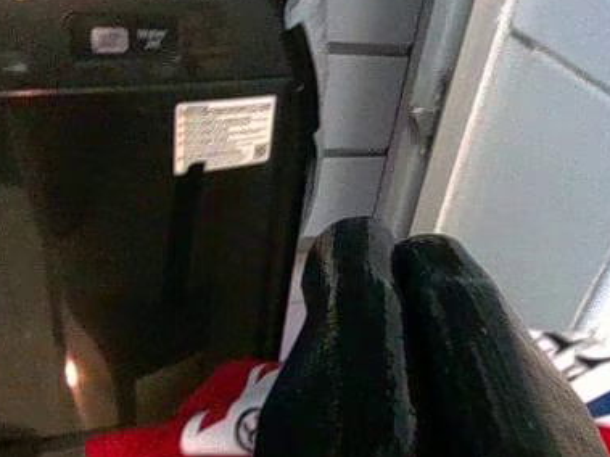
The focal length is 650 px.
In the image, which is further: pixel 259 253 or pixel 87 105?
pixel 259 253

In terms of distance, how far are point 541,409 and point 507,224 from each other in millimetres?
322

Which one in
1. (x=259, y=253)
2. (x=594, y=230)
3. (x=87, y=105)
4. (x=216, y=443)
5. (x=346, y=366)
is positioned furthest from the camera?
(x=259, y=253)

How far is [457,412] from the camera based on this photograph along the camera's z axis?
0.061 meters

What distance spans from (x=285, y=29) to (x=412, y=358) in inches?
13.60

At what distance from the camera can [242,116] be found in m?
0.408

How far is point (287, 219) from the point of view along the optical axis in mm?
470

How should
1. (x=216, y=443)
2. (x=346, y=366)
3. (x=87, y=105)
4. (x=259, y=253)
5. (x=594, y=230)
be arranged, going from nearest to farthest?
1. (x=346, y=366)
2. (x=216, y=443)
3. (x=594, y=230)
4. (x=87, y=105)
5. (x=259, y=253)

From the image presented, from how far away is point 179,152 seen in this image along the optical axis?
1.341ft

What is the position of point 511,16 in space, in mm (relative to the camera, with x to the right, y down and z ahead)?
(110, -113, 337)

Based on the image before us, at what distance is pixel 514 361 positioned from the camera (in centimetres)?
6.4

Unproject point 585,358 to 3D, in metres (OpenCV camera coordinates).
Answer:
(0.093, 0.043, 0.211)

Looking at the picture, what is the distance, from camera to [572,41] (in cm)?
30.5

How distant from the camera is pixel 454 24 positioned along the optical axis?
0.356 metres

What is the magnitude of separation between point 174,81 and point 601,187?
0.792ft

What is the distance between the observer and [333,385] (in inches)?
2.39

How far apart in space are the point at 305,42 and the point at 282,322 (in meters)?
0.235

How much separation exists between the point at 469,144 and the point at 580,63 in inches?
3.59

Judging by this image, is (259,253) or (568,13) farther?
(259,253)

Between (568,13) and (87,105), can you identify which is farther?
(87,105)

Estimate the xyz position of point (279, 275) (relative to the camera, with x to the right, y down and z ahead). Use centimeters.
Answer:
(-2.0, 3.6, 50.1)

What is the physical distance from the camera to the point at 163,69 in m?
0.377

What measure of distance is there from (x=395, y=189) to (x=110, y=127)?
0.592 feet
